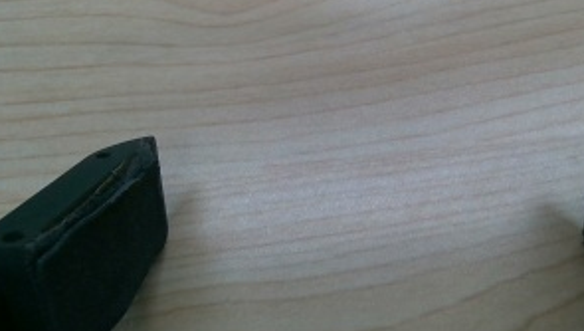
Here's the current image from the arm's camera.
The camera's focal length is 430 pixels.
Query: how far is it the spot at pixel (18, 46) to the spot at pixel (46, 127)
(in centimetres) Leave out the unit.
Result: 2.9
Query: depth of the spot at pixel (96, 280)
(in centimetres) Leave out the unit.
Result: 6.8
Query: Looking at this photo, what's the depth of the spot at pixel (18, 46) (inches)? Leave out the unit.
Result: 4.9
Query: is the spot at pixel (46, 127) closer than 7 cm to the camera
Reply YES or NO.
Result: NO.
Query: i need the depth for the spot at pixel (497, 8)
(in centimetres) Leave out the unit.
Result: 11.5
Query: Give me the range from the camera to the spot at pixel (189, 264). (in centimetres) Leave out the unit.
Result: 9.8
